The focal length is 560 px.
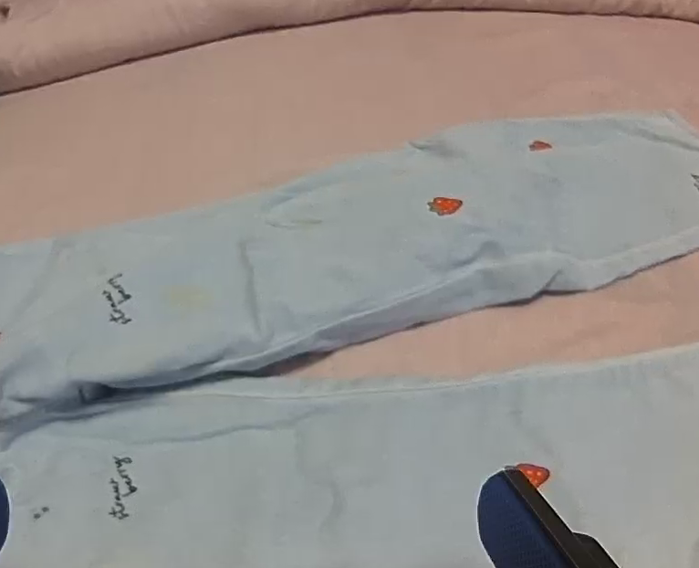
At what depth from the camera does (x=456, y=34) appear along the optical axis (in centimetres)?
55.8

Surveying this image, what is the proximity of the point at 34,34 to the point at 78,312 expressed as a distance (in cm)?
50.1

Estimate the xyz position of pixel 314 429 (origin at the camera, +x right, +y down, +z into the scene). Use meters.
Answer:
(-0.016, 0.068, 0.259)

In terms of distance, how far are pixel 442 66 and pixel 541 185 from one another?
0.198m

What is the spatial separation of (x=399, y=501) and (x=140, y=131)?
15.67 inches

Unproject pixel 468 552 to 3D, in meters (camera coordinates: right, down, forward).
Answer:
(0.054, 0.109, 0.213)

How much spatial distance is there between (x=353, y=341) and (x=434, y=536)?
0.362ft

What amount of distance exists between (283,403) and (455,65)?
15.04 inches

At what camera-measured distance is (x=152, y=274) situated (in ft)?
0.932

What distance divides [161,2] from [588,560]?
2.185ft

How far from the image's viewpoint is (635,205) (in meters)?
0.354

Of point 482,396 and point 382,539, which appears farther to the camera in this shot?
point 482,396

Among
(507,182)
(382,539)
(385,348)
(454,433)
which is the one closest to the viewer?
(382,539)

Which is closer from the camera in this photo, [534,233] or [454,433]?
[454,433]

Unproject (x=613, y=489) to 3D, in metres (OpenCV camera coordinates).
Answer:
(0.125, 0.090, 0.226)

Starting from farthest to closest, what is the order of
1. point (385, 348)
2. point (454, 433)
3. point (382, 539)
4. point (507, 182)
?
point (507, 182) > point (385, 348) > point (454, 433) > point (382, 539)

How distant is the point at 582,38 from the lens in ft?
1.782

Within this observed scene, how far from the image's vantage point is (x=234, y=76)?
0.530m

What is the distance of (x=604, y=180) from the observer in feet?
1.229

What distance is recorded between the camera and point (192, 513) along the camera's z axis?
0.231m

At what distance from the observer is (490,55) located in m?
0.520

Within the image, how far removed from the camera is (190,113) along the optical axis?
484mm
